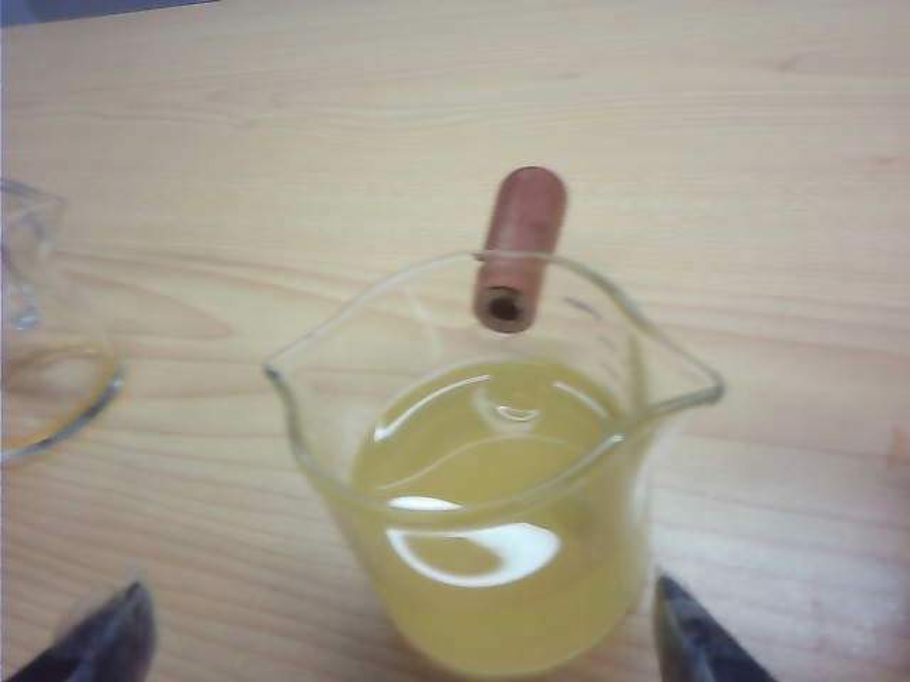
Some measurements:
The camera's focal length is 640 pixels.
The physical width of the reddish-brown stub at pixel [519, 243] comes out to 1.5 centimeters.
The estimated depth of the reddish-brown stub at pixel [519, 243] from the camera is 14.3 centimeters.
